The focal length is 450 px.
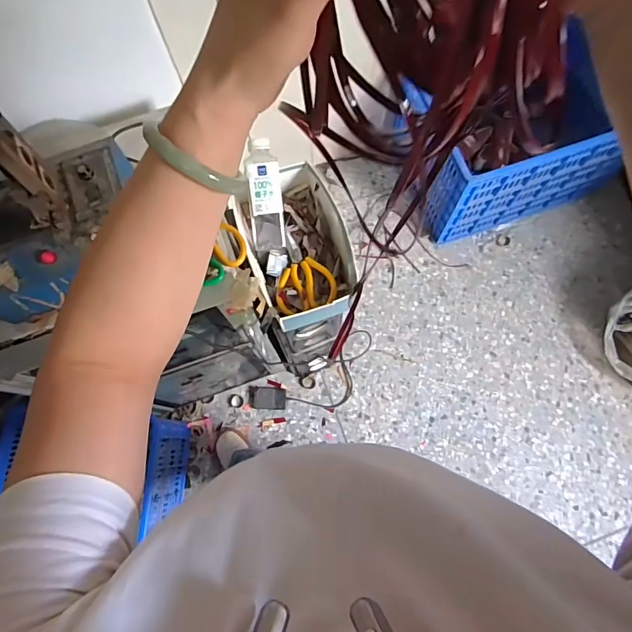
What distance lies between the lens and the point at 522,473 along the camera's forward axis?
4.678ft

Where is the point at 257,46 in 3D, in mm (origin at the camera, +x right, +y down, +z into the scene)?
(-28, -132, 224)

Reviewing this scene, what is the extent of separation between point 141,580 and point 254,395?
4.131 feet

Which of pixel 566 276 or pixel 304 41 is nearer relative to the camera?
pixel 304 41

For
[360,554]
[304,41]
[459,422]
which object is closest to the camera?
[304,41]

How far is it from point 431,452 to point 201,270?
1.298 metres

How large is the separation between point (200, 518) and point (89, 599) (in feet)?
0.220

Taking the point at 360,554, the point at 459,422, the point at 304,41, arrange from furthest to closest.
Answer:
the point at 459,422, the point at 360,554, the point at 304,41

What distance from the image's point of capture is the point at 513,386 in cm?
148.6

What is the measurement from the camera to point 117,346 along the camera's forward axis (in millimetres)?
294

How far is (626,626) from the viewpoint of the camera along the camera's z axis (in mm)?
185

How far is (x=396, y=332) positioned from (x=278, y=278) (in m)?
0.751

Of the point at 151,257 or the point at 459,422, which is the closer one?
the point at 151,257

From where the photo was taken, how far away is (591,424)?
145.9cm

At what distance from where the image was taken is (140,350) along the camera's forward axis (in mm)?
305

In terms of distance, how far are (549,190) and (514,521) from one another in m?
1.493

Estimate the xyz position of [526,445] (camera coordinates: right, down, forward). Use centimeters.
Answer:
(68.7, 42.4, 144.9)

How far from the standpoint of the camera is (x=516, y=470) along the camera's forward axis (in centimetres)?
142.9

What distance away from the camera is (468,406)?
4.823 feet

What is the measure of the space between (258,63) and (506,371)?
4.792 feet

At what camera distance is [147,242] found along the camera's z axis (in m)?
0.283

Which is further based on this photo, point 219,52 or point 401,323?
point 401,323

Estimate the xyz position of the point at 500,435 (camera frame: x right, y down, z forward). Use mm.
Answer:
(605, 393, 1455)
